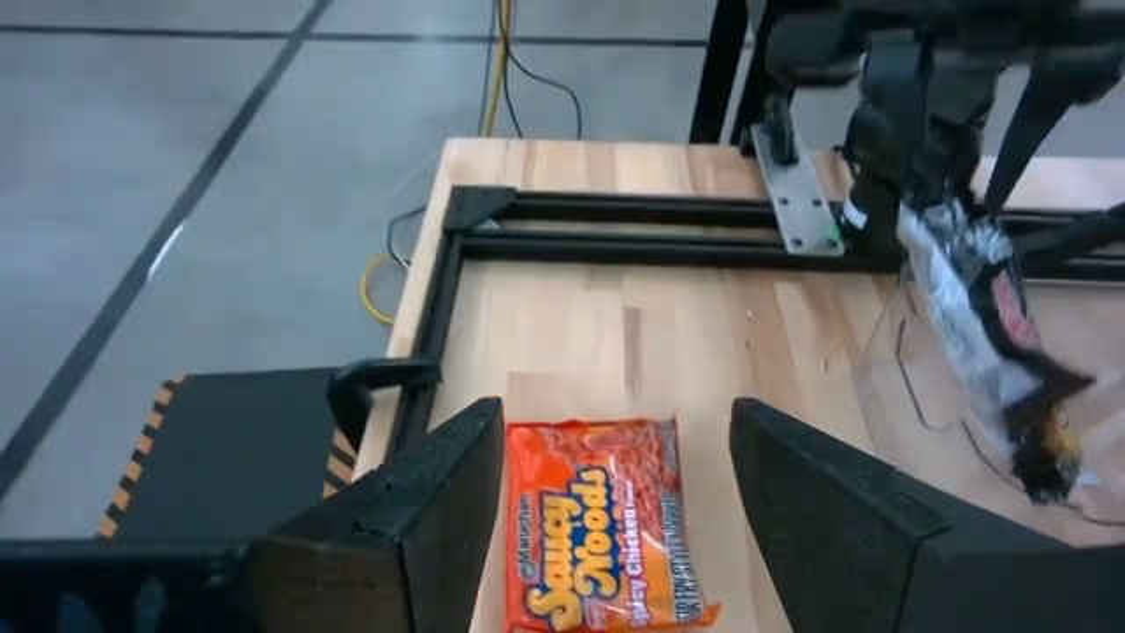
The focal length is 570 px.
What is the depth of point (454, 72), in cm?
231.9
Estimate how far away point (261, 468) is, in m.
1.223
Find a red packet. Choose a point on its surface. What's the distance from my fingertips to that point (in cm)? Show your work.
Where the fingertips would meet: at (620, 421), depth ≈ 11.0 cm
Red packet: at (595, 526), depth ≈ 32.6 cm
Ahead = object depth − fingertip depth = 32.6 − 11.0 = 21.6 cm
Right of the fingertips ≈ 0.6 cm
Down from the fingertips ≈ 9.8 cm
Distance = √(ahead² + right² + down²) = √(21.6² + 0.6² + 9.8²) = 23.7 cm
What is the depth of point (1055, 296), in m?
0.484
